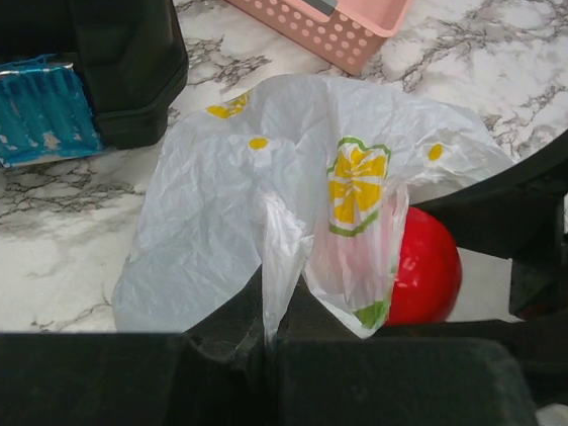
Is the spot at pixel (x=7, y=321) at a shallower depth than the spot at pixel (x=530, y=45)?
yes
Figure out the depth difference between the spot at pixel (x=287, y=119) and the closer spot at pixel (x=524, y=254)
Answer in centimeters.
around 5.0 centimeters
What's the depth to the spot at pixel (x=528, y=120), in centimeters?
around 51.7 centimeters
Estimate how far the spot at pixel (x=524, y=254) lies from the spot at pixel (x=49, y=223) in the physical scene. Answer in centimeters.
around 35.6 centimeters
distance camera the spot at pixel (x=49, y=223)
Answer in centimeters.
around 33.7 centimeters
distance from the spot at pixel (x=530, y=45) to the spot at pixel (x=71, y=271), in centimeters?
around 65.4 centimeters
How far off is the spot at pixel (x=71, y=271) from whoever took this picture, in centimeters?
around 33.0 centimeters
